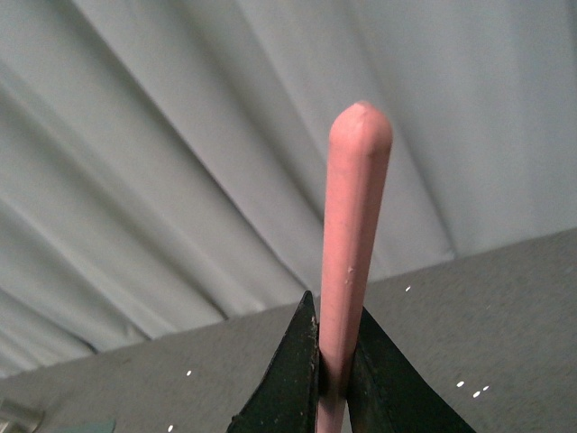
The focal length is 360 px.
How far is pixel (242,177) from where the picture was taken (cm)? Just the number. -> 42.8
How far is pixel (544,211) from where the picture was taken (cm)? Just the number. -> 42.1
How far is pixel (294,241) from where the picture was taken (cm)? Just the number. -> 49.3
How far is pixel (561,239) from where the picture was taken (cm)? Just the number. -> 37.9
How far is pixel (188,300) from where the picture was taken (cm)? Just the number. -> 59.2
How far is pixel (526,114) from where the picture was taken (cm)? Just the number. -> 36.8
